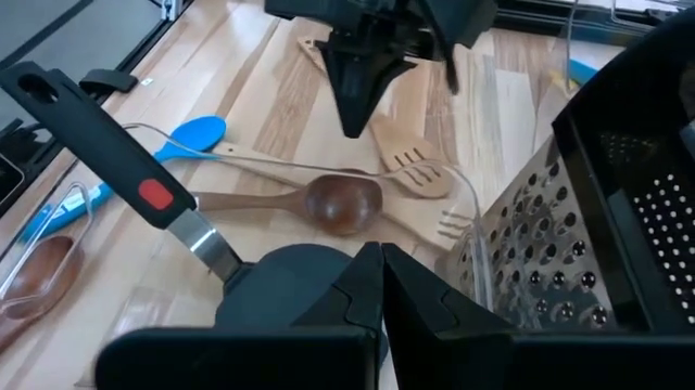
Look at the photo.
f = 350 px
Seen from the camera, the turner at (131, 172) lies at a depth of 0.203m.
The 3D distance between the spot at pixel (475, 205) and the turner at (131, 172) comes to 0.285m.
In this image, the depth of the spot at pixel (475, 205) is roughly 0.339m.
